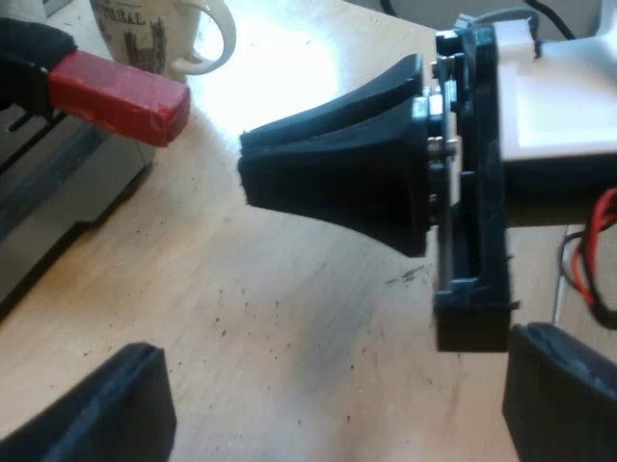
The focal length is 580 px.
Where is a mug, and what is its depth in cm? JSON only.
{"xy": [148, 34], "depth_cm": 40.2}
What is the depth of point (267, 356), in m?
0.315
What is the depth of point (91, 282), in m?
0.331
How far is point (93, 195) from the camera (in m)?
0.339
